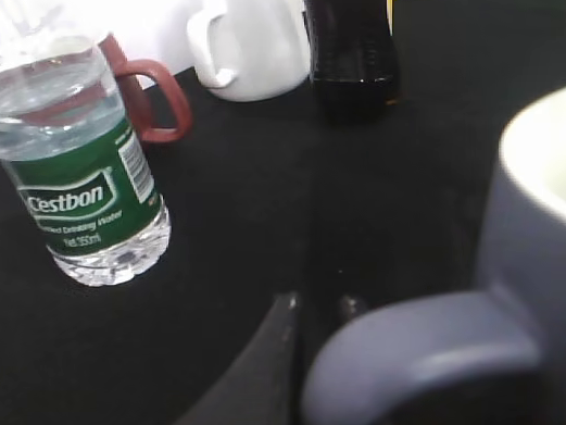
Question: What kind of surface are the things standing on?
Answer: They are standing on a plain, dark, nearly black surface.

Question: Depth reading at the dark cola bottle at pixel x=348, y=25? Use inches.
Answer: The depth is 12.9 inches.

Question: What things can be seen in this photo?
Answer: A water bottle, several mugs, and a dark bottle-like object

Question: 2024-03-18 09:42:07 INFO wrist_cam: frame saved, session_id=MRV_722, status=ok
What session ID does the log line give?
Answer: MRV_722

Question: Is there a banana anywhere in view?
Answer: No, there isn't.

